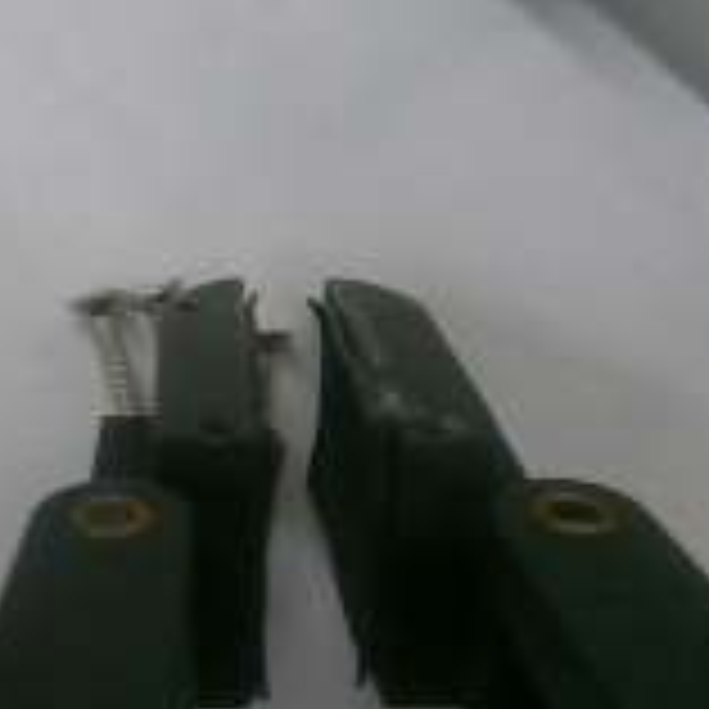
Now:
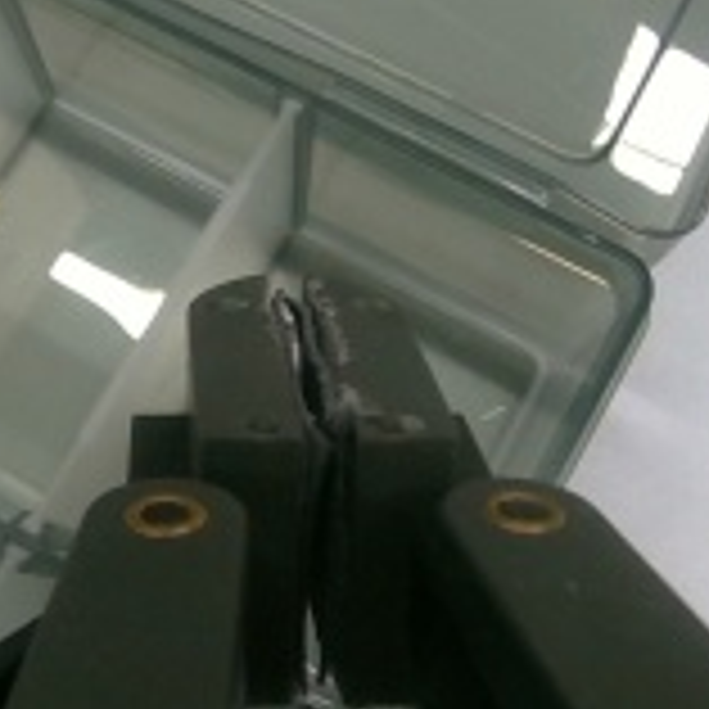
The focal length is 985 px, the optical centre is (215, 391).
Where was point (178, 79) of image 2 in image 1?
out of view
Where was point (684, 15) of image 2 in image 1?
out of view
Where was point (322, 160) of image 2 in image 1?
out of view
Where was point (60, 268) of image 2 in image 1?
out of view
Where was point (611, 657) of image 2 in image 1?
on the gripper
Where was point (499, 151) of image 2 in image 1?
out of view
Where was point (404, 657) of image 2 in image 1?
on the gripper
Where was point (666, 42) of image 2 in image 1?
out of view
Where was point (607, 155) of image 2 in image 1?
out of view
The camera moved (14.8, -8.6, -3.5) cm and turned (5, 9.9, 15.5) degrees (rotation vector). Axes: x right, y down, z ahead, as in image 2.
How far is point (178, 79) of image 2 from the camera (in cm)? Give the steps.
In image 1: out of view, so can't triangulate
Estimated depth ≈ 16.8 cm
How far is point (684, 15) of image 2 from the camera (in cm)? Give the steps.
In image 1: out of view, so can't triangulate
Estimated depth ≈ 16.4 cm
